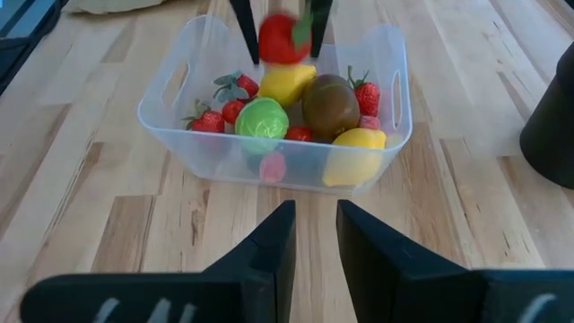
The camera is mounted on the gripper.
Q1. How much distance lies between pixel [262, 112] and pixel [277, 48], point to point? Use mm. No need to be exact.
A1. about 55 millimeters

Q2. Pixel [403, 16] to pixel [195, 163], how far? Use mm. No need to be exact.
A2. about 344 millimeters

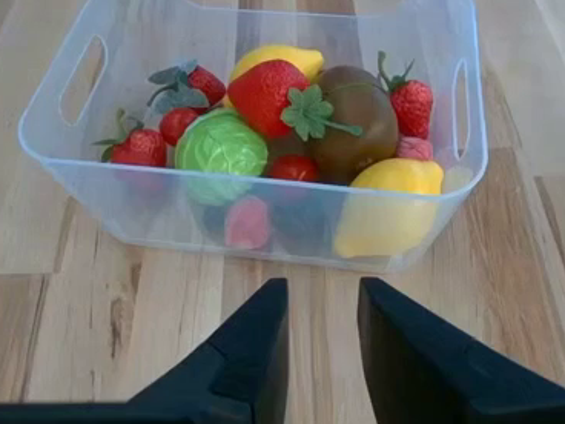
Q3. How much distance lies between the produce seen at [272, 129] and pixel [547, 327], point to point? Use mm. No need to be exact.
A3. about 167 millimeters

Q4. Pixel [439, 251] to pixel [439, 394], how far? Use mm. No need to be exact.
A4. about 210 millimeters

